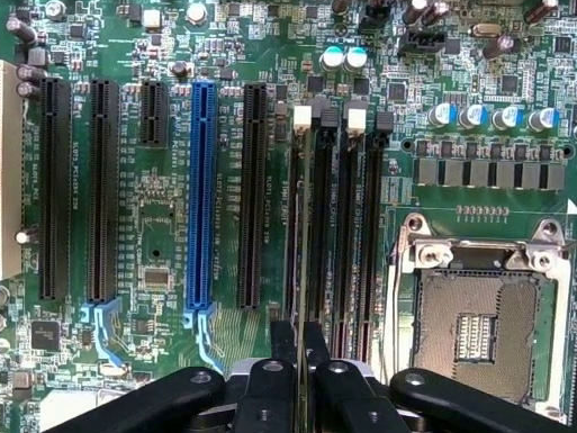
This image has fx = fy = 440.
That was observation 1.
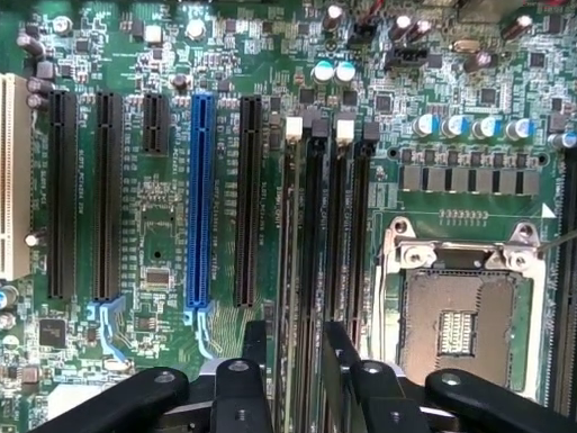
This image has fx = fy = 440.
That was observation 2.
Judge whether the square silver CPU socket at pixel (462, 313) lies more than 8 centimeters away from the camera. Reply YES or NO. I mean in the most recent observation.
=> YES
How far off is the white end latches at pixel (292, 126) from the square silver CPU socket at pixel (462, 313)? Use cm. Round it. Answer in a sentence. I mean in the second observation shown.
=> The segment joining the square silver CPU socket at pixel (462, 313) and the white end latches at pixel (292, 126) has a length of 11 centimeters.
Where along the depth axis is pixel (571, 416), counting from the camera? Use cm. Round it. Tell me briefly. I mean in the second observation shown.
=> The camera sees pixel (571, 416) at a depth of 21 centimeters.
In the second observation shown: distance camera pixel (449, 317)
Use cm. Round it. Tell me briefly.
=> The camera is separated from pixel (449, 317) by 20 centimeters.
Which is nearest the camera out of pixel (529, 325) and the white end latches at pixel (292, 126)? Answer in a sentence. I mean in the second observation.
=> For pixel (529, 325) versus the white end latches at pixel (292, 126), closer to the camera is the white end latches at pixel (292, 126).
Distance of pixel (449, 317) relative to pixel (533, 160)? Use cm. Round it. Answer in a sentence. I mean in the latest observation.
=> The vector from pixel (533, 160) to pixel (449, 317) has a length of 8 centimeters.
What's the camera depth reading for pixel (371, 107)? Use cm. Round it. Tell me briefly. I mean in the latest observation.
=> The z-distance from the camera to pixel (371, 107) is 20 centimeters.
